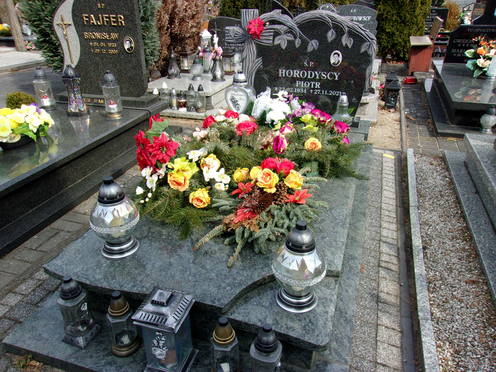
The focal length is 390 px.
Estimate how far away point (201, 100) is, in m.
4.15
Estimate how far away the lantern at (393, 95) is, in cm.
447.7
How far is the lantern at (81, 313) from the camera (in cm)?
147.1
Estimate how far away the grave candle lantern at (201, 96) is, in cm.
420.9
